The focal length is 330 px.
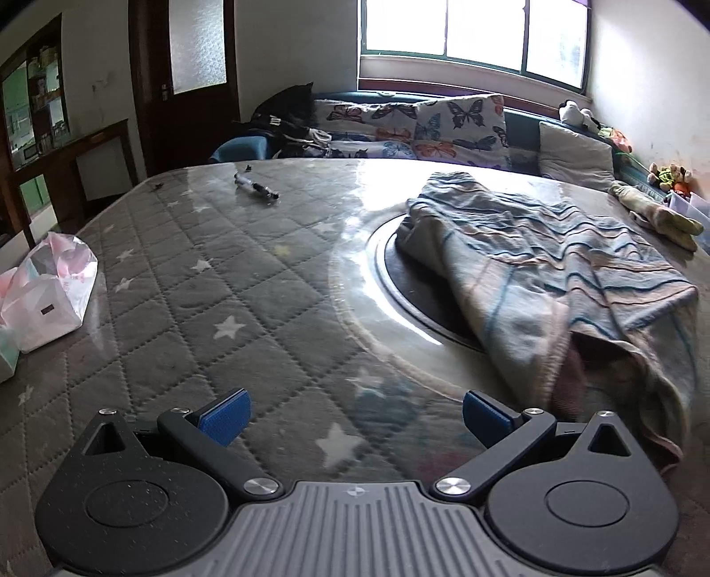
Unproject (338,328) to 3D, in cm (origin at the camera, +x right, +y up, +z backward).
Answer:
(-1.4, -1.2, -22.2)

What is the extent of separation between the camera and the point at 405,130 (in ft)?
5.365

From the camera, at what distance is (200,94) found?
1819 millimetres

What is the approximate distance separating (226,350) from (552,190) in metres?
0.569

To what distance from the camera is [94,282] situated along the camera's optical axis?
26.4cm

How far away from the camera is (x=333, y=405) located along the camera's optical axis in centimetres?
17.5

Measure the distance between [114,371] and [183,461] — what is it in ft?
0.548

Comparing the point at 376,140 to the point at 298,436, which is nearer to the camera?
the point at 298,436

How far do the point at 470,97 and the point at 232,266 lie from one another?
74.22 inches

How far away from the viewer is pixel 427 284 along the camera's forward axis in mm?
265

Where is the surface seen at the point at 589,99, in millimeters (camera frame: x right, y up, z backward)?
(2087, 1906, -1953)

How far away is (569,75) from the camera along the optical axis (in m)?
1.941

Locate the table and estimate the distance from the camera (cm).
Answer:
[187, 306], 23.5 cm

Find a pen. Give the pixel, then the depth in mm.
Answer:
(256, 187), 412 mm

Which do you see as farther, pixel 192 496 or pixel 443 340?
pixel 443 340

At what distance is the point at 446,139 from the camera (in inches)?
64.78

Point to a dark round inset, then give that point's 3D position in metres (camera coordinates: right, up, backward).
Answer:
(413,293), at (0.042, 0.013, -0.254)

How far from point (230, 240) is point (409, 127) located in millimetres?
1674

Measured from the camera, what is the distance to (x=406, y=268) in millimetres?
281
